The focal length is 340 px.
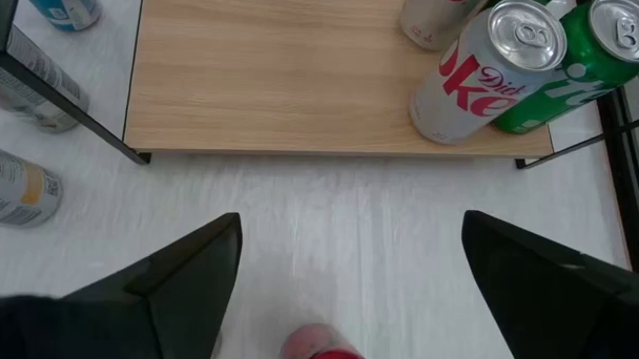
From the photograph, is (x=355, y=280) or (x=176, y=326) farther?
(x=355, y=280)

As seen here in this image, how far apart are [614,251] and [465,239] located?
38.2 cm

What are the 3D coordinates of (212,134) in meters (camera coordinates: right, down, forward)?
(-0.089, -0.037, 0.284)

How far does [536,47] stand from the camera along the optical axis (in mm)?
211

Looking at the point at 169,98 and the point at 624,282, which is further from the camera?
the point at 169,98

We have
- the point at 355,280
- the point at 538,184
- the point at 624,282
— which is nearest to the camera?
the point at 624,282

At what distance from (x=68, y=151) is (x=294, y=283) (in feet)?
0.793

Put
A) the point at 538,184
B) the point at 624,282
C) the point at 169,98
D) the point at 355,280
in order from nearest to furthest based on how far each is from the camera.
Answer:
the point at 624,282 → the point at 169,98 → the point at 355,280 → the point at 538,184

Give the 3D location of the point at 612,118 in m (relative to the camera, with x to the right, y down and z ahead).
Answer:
(0.352, -0.074, 0.404)

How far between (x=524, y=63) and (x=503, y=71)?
1.2cm

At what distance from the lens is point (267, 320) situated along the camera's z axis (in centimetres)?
29.9

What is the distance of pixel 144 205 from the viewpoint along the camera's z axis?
0.310 meters

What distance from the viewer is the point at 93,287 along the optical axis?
6.3 cm

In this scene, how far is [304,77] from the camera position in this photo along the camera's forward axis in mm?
312

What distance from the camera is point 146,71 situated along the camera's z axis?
293mm

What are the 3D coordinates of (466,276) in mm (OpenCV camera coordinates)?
(145, 96, 336)

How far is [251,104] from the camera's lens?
0.297m

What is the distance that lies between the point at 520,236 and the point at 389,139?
0.754ft

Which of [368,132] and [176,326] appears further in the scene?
[368,132]

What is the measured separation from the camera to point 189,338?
0.073m

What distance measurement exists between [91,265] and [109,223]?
37 mm

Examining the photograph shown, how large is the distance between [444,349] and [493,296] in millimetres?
264

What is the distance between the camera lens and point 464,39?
0.228 metres
